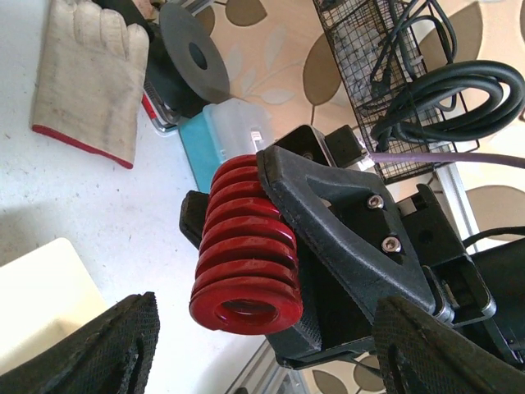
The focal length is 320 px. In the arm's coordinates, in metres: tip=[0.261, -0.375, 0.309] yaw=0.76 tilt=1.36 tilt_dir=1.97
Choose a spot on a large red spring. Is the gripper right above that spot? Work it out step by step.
Large red spring: pixel (246, 238)
Where the gripper would land: (270, 313)
Error right in the picture ~ -0.019 m
Error up in the picture ~ 0.014 m
Picture right, in the arm's axes = (cos(yaw), sin(yaw)) = (cos(0.76), sin(0.76)) = (0.725, 0.689)
Picture up, in the arm's axes = (-sin(yaw), cos(yaw)) = (-0.689, 0.725)
Move = error right * picture right + error up * picture up = -0.019 * (0.725, 0.689) + 0.014 * (-0.689, 0.725) = (-0.023, -0.003) m
New position = tip + move = (0.261, -0.375) + (-0.023, -0.003) = (0.238, -0.378) m
Distance to move = sqrt((-0.023)**2 + (-0.003)**2) = 0.023 m
Lined up (within 0.02 m)? 0.023 >= 0.02, so no
